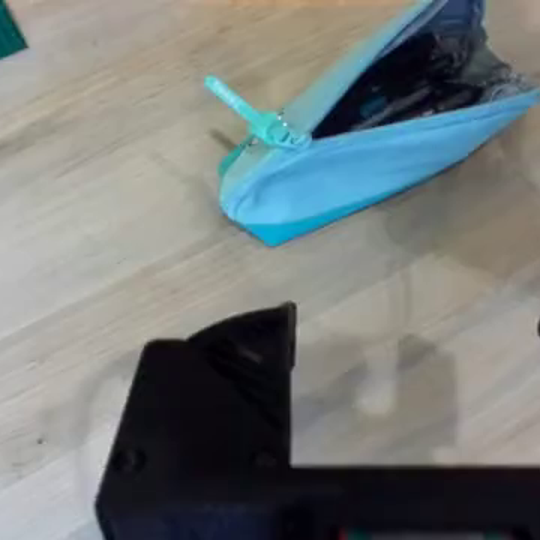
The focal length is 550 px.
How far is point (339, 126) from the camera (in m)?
0.391
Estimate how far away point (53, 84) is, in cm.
41.5
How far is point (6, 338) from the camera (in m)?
0.378
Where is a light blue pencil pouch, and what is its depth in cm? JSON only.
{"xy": [357, 141], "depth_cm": 33.4}
